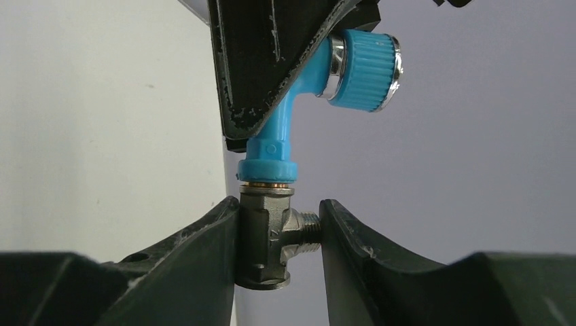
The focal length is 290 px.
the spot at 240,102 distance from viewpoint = 0.117 m
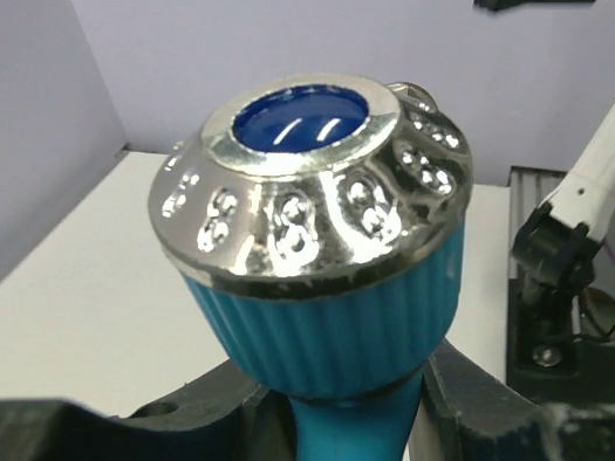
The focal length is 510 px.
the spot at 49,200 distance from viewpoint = 0.880 m
